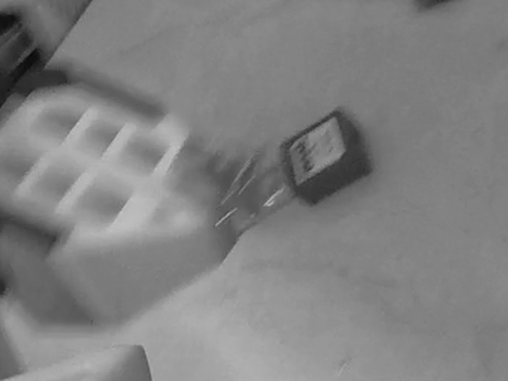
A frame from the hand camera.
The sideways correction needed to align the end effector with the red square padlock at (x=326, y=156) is 0.6 centimeters to the left.
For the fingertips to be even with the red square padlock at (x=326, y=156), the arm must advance 22.3 centimeters.
